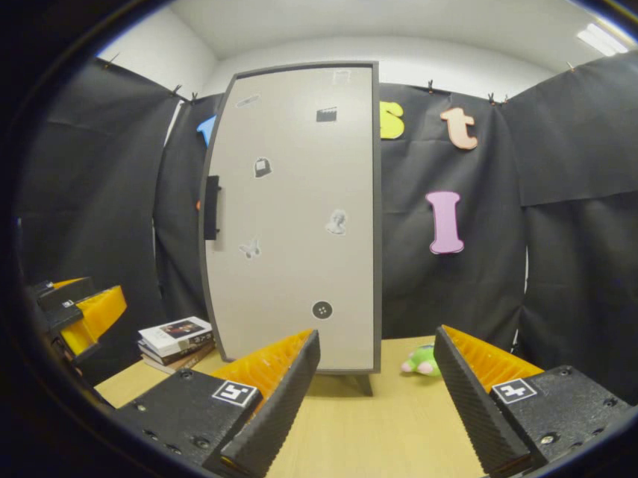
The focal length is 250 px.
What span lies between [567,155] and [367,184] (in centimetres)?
83.9

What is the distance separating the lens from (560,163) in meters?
0.51

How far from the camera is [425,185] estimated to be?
1.01 meters

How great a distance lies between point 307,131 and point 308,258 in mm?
296

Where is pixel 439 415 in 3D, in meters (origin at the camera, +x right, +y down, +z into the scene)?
(0.245, 0.473, 0.356)

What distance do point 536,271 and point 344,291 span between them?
0.90 meters

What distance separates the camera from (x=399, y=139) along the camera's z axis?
3.440 feet

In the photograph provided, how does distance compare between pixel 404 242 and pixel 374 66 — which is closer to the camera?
pixel 374 66

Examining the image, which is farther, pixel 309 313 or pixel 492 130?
pixel 492 130

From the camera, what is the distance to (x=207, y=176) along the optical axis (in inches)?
18.69

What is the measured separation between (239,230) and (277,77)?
17.07 inches

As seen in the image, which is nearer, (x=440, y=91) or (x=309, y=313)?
(x=309, y=313)

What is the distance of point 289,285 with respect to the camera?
47.0 centimetres

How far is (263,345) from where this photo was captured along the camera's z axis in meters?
0.49

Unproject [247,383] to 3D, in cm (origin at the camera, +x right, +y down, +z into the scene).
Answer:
(-3.5, 7.0, 8.4)

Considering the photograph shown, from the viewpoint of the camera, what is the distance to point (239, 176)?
479 mm

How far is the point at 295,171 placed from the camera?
462 millimetres
